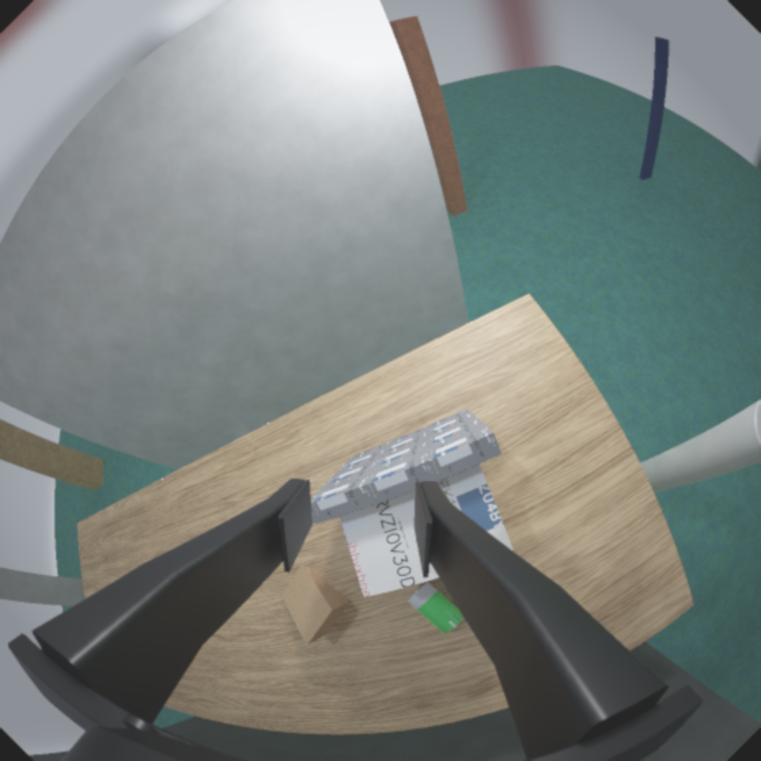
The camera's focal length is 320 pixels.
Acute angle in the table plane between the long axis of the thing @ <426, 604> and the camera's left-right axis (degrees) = 44
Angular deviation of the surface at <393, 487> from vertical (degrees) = 63
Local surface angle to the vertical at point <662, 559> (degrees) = 90
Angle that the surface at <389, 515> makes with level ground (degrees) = 0
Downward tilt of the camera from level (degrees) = 59
